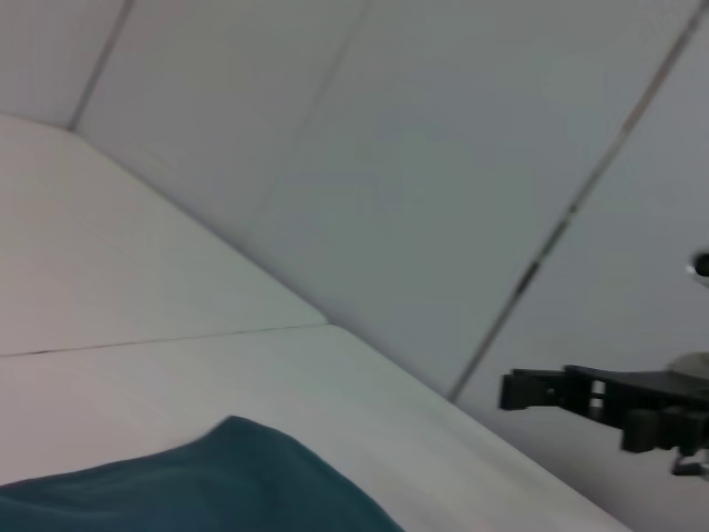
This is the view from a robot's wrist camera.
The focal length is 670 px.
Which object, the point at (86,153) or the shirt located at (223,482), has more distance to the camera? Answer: the point at (86,153)
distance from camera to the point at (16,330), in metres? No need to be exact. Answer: 0.49 m
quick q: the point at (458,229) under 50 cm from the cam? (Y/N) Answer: N
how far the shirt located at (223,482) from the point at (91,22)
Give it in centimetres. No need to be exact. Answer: 84 cm
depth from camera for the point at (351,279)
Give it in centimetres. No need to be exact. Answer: 90 cm
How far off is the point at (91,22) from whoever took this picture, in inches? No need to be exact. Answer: 41 in
